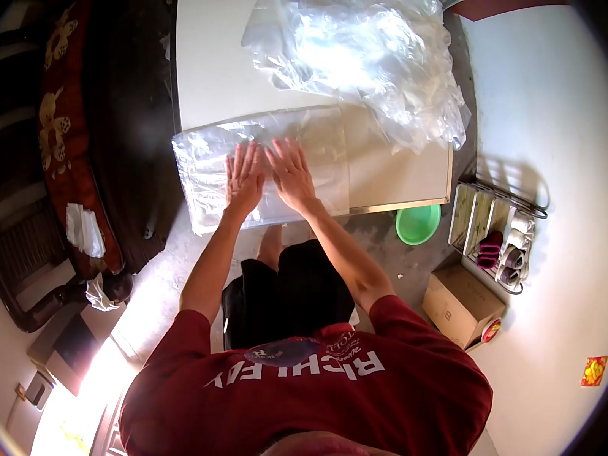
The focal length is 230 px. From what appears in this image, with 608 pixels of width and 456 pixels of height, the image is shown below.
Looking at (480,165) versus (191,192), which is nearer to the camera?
(191,192)

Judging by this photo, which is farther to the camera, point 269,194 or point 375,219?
point 375,219

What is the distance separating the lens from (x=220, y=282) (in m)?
0.41

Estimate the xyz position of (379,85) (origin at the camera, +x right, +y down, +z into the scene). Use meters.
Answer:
(0.184, -0.332, 0.452)

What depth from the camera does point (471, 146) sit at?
3.782ft

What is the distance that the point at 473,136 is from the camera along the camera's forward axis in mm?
1135

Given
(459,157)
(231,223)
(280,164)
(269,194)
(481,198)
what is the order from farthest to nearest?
(459,157), (481,198), (269,194), (280,164), (231,223)

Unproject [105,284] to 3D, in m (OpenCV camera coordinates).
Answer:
(-0.909, 0.271, 0.762)

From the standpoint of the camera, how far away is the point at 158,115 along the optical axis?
975 mm

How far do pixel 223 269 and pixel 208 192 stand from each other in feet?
0.80

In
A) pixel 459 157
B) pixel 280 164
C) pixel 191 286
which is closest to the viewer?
pixel 191 286

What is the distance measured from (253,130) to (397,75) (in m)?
0.37

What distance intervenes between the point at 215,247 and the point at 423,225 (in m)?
1.23

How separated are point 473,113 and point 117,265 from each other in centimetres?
217.6

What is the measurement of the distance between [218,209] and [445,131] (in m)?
0.68

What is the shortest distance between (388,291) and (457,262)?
1389mm

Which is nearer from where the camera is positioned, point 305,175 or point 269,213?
point 305,175

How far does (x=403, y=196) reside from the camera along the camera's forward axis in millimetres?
652

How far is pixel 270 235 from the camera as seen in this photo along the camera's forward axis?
3.339ft

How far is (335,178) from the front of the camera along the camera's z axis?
0.61 meters

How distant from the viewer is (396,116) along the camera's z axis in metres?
0.51

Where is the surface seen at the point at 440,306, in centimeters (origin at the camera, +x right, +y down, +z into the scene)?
(95.0, 54.1, 135.0)

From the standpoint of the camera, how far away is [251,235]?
1314 mm
